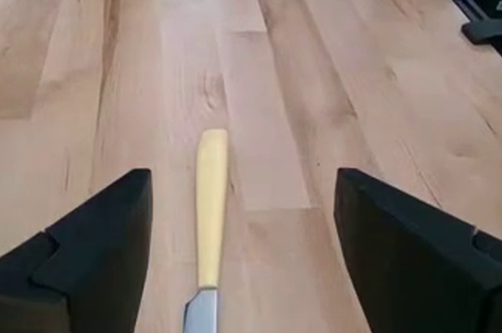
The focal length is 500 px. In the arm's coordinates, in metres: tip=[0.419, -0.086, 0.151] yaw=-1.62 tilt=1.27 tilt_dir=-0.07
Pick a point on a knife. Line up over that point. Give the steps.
Knife: pixel (209, 196)
Going straight down, the gripper lands: below the image
Gap right in the image ≈ 0.001 m
Gap up in the image ≈ 0.126 m
Image right, in the arm's axes = (cos(yaw), sin(yaw)) = (cos(-1.62), sin(-1.62)) = (-0.049, -0.999)
Image up, in the arm's axes = (-sin(yaw), cos(yaw)) = (0.999, -0.049)
Move = gap right · image right + gap up · image up = 0.001 · (-0.049, -0.999) + 0.126 · (0.999, -0.049) = (0.126, -0.007) m
Goal = tip + move = (0.419, -0.086) + (0.126, -0.007) = (0.545, -0.093) m
Distance to move = √(0.126² + (-0.007)²) = 0.126 m
Lined up before moving (within 0.02 m)? 0.126 ≥ 0.02, so no
